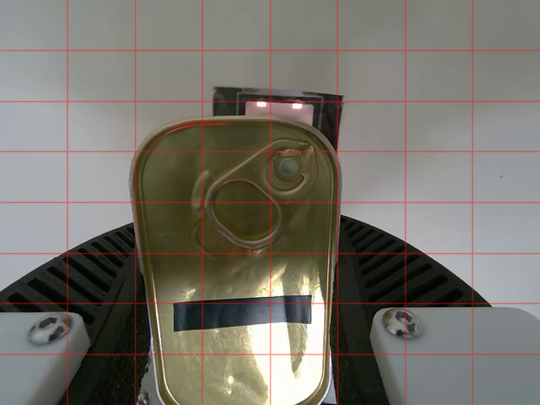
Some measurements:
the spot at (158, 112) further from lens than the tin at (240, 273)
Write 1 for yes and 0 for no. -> 1
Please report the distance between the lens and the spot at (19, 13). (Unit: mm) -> It's 171 mm away.
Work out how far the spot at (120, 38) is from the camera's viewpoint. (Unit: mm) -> Its depth is about 172 mm.
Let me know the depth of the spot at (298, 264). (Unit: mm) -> 91 mm or so.
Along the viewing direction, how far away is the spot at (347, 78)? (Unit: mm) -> The camera is 171 mm from the spot at (347, 78).
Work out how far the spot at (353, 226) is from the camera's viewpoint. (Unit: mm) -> Somewhere near 105 mm.
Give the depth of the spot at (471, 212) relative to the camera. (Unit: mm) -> Looks like 190 mm.
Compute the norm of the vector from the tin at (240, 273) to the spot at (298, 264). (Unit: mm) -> Around 16 mm, point to point.
